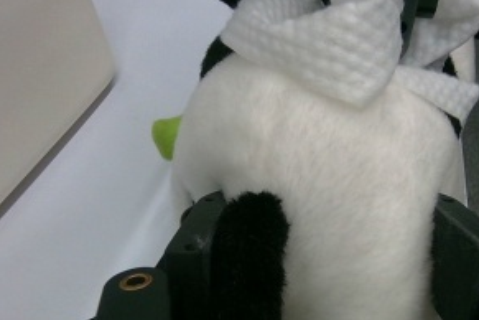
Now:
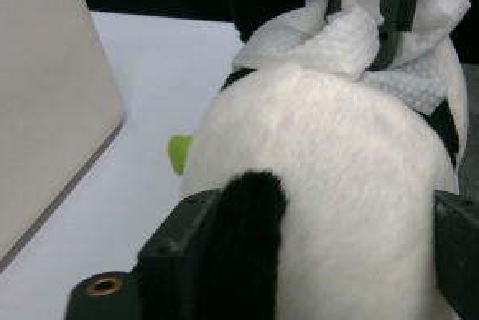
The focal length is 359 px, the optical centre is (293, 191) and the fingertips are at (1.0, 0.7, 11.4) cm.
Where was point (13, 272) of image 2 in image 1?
[1, 233]
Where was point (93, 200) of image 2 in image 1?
[82, 162]
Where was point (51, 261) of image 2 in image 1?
[40, 223]
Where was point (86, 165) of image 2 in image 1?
[75, 126]
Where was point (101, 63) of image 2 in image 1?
[89, 18]
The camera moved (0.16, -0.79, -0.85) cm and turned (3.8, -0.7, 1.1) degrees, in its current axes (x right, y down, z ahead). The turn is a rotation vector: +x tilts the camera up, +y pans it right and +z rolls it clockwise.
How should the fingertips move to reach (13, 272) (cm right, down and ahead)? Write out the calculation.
Match in image 1: (1, 233)
Lens distortion: small
Corrected for the turn = (1, 233) rotated by (-3.8, 0.7, -1.1) degrees = (6, 262)
Disparity in y = 262 − 272 = -10 px
Pixels from centre = 262 − 191 = 71 px
Depth = (focal length × move down − pixels from centre × move ahead) / disparity = (359 × (-0.79) − 71 × (-0.85)) / (-10) = (-283.61 − (-60.35)) / (-10) = -223.26 / (-10) = 22.3 cm
Right of the camera ≈ -17.6 cm
Down from the camera ≈ 5.1 cm
From the fingertips = (right, down, depth) − fingertips = (-17.6, 5.1, 22.3) − (1.0, 0.7, 11.4) = (-18.6, 4.4, 10.9) cm
Between the fingers? no
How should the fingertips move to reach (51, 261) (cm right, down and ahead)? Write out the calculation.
Match in image 1: (40, 223)
Lens distortion: small
Corrected for the turn = (40, 223) rotated by (-3.8, 0.7, -1.1) degrees = (45, 252)
Disparity in y = 252 − 261 = -9 px, too small to triangulate
Depth by eye ≈ 23.8 cm
Right of the camera ≈ -16.2 cm
Down from the camera ≈ 4.7 cm
From the fingertips = (right, down, depth) − fingertips = (-16.2, 4.7, 23.8) − (1.0, 0.7, 11.4) = (-17.2, 4.0, 12.4) cm
Between the fingers? no
